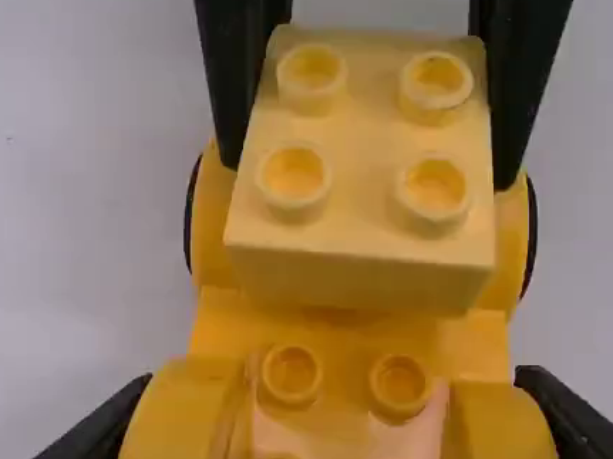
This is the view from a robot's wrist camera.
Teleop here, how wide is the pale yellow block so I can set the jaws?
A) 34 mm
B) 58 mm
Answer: A
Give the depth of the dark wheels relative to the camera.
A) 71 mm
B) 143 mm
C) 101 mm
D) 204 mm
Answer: C
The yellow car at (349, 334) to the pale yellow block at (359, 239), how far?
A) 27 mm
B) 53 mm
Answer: A
